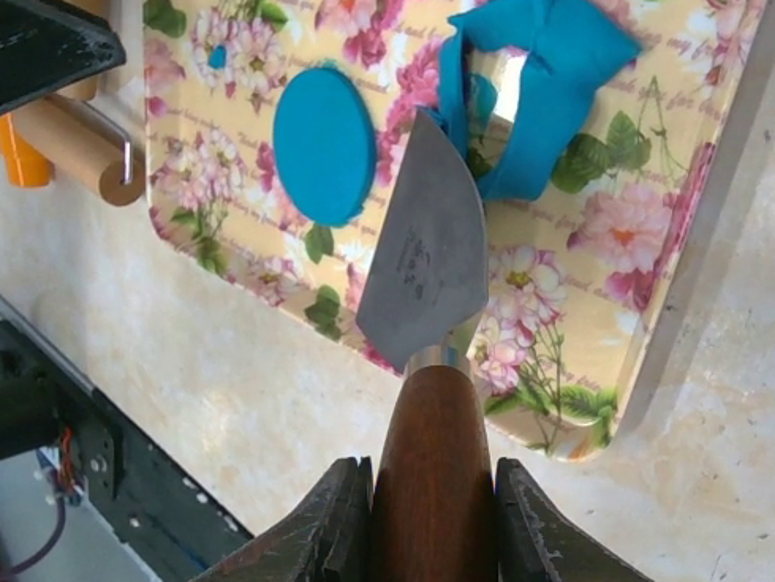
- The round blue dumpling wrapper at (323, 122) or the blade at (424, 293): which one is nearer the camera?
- The blade
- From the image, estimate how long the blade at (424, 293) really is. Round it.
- 8 centimetres
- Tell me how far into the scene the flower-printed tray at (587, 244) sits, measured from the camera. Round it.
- 24 centimetres
